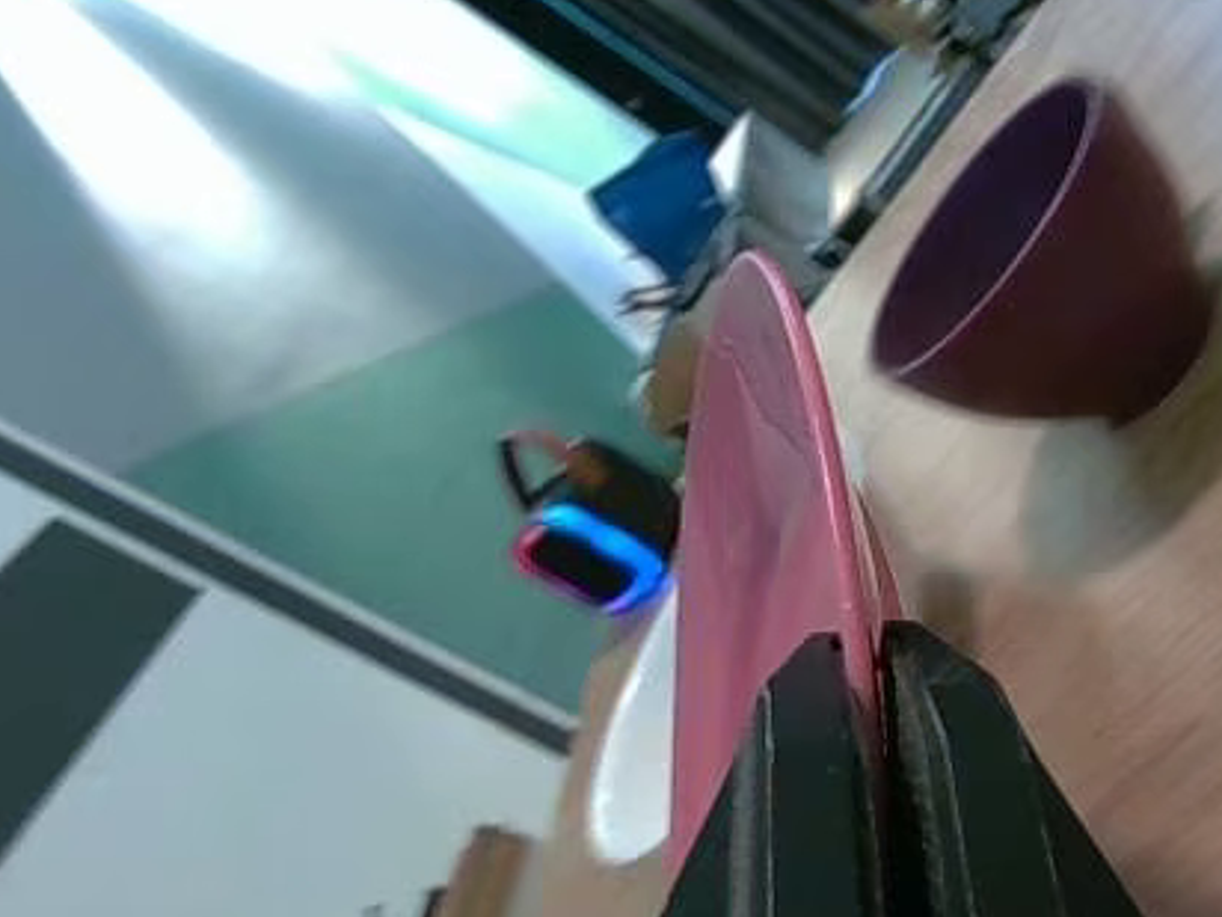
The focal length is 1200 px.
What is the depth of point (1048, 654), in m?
0.305
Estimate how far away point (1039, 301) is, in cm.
29.8
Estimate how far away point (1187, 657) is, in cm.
25.8
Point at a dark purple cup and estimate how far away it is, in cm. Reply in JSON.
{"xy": [1045, 295], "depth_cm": 29.8}
